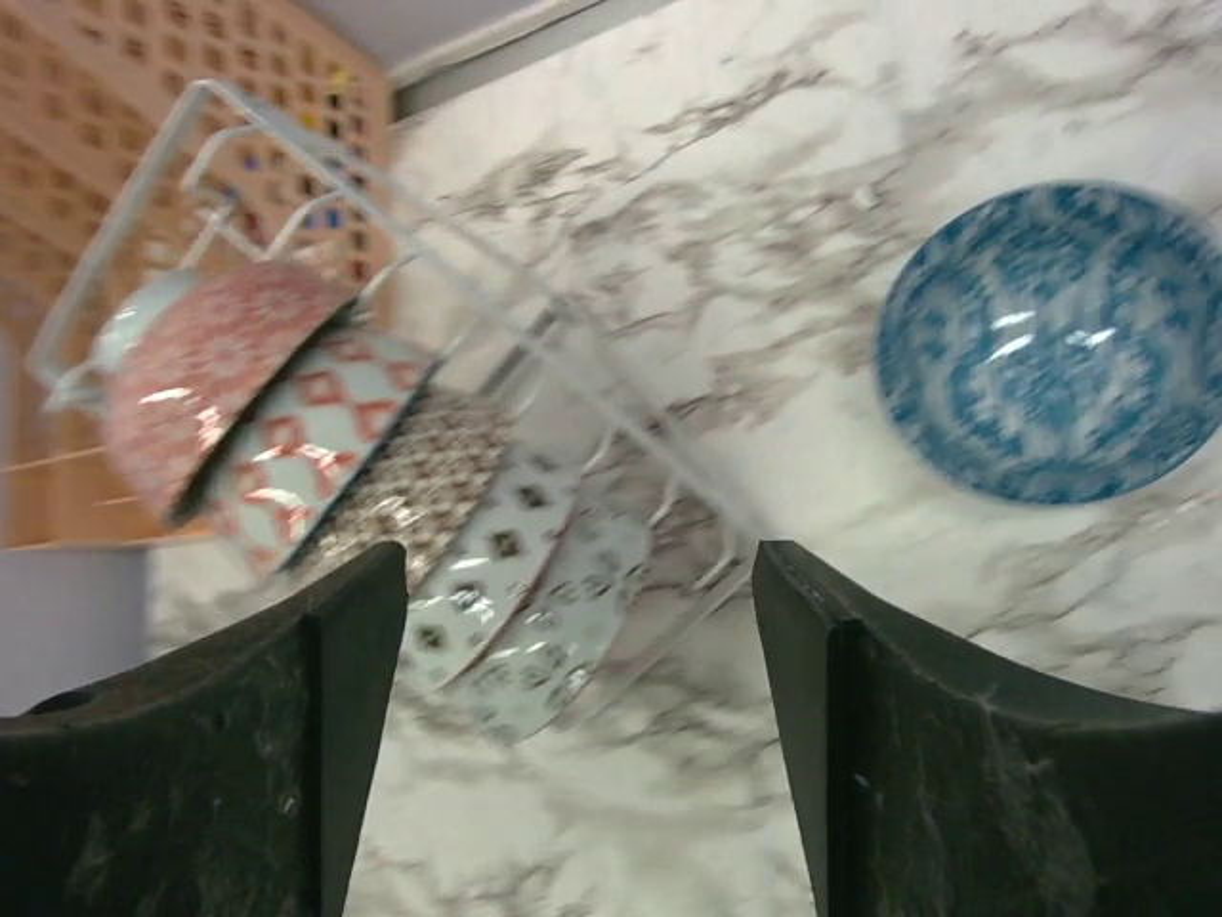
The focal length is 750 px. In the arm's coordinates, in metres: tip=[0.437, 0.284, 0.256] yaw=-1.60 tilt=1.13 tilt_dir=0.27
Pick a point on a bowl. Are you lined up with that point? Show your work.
Bowl: at (1051, 352)
Going straight down, the gripper lands at: (853, 571)
Offset right in the image ≈ 0.088 m
Offset up in the image ≈ 0.089 m
Image right, in the arm's axes = (cos(yaw), sin(yaw)) = (cos(-1.60), sin(-1.60)) = (-0.029, -1.000)
Image up, in the arm's axes = (-sin(yaw), cos(yaw)) = (1.000, -0.029)
Move = offset right × image right + offset up × image up = 0.088 × (-0.029, -1.000) + 0.089 × (1.000, -0.029) = (0.086, -0.091) m
New position = tip + move = (0.437, 0.284) + (0.086, -0.091) = (0.523, 0.193) m
Distance to move = √(0.086² + (-0.091)²) = 0.125 m
Lined up (within 0.02 m)? 0.125 ≥ 0.02, so no
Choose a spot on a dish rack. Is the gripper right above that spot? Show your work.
Dish rack: at (524, 344)
Going straight down, the gripper lands at: (853, 571)
Offset right in the image ≈ -0.183 m
Offset up in the image ≈ 0.138 m
Image right, in the arm's axes = (cos(yaw), sin(yaw)) = (cos(-1.60), sin(-1.60)) = (-0.029, -1.000)
Image up, in the arm's axes = (-sin(yaw), cos(yaw)) = (1.000, -0.029)
Move = offset right × image right + offset up × image up = -0.183 × (-0.029, -1.000) + 0.138 × (1.000, -0.029) = (0.143, 0.179) m
New position = tip + move = (0.437, 0.284) + (0.143, 0.179) = (0.580, 0.463) m
Distance to move = √(0.143² + 0.179²) = 0.229 m
Lined up (within 0.02 m)? 0.229 ≥ 0.02, so no
